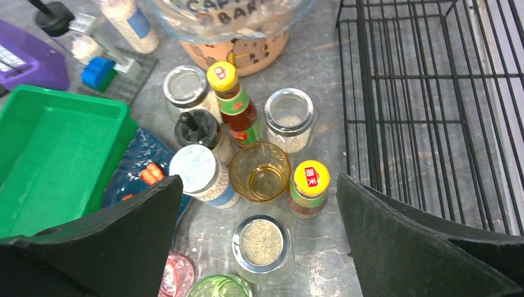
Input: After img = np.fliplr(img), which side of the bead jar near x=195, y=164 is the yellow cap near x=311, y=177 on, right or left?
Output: left
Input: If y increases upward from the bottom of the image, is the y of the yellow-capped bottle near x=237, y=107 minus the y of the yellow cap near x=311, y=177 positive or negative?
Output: positive
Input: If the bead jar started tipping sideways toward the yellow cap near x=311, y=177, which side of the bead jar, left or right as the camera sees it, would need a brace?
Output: right
